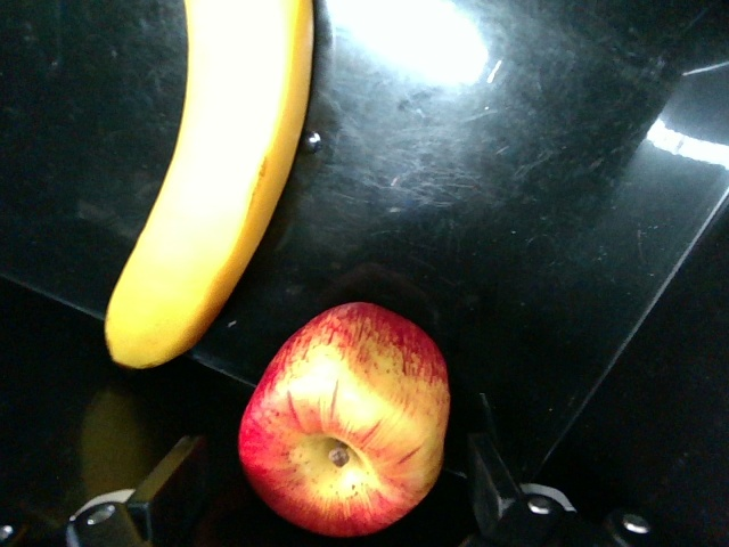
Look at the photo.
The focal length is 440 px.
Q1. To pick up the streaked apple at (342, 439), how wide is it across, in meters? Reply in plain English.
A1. Side to side, the width of the streaked apple at (342, 439) is about 0.065 meters.

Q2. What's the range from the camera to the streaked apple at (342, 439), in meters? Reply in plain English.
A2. The range from the camera to the streaked apple at (342, 439) is 0.133 meters.

